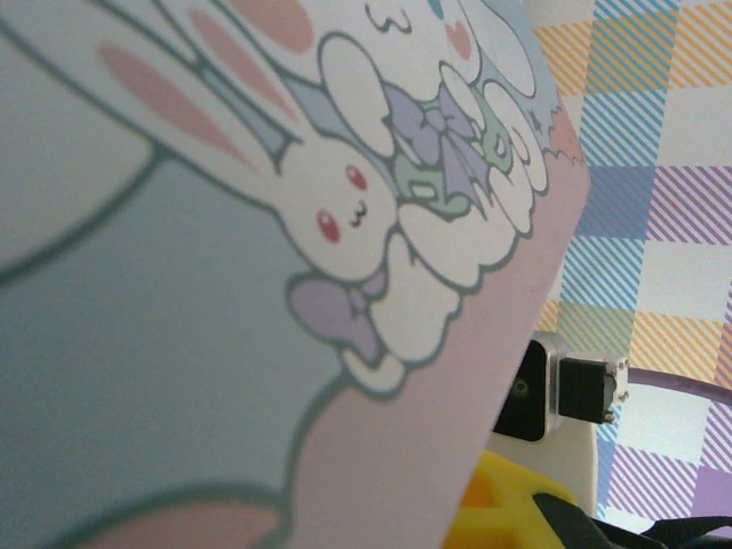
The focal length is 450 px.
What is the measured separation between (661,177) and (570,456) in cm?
48.2

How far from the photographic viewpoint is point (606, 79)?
1.798 ft

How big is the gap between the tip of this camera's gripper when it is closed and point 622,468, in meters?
0.62

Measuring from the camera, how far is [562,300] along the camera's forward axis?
594 mm

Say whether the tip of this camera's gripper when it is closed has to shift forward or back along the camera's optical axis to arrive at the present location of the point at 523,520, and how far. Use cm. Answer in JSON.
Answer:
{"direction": "back", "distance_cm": 3.6}

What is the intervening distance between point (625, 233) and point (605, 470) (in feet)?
1.01

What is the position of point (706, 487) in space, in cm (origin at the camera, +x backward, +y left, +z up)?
(-53.3, -41.5, -25.3)

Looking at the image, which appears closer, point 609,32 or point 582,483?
point 582,483

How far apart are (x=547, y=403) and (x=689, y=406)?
49.6 centimetres

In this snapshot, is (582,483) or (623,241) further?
(623,241)

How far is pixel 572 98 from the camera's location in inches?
22.39

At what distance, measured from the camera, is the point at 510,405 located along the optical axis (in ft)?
0.60

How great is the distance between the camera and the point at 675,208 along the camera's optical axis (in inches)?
20.65

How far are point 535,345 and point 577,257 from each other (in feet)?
1.52

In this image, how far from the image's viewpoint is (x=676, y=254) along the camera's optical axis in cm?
52.8

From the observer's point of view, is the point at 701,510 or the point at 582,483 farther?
the point at 701,510

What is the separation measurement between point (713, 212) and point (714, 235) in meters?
0.03

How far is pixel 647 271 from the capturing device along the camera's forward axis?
543 mm

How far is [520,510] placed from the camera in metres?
0.06

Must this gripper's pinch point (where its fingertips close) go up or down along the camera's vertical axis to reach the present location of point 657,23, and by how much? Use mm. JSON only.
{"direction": "up", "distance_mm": 330}

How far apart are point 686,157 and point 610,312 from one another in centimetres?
20.1

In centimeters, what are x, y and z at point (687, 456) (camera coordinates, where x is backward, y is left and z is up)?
(-53.8, -39.8, -21.9)

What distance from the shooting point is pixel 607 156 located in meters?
0.55

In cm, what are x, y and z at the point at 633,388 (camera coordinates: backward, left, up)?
(-56.1, -34.5, -14.2)

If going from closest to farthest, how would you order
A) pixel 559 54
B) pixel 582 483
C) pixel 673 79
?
pixel 582 483
pixel 673 79
pixel 559 54

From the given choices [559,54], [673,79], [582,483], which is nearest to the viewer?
[582,483]

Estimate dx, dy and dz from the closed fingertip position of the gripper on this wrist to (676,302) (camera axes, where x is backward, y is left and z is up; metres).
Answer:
(-0.439, -0.378, 0.004)
